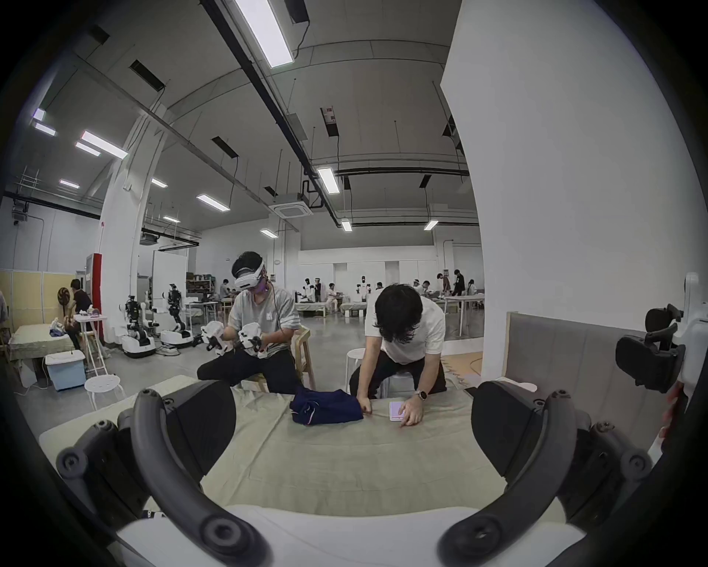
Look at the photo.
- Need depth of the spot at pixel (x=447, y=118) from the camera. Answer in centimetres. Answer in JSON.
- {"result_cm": 387}
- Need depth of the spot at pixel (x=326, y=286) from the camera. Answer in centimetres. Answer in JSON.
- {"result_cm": 933}
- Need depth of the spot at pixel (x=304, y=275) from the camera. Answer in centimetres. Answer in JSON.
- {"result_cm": 943}
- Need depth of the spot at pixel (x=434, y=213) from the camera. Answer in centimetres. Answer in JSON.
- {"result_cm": 938}
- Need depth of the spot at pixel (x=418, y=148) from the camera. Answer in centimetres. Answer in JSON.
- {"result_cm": 547}
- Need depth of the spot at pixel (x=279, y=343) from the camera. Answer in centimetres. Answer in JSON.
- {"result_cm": 123}
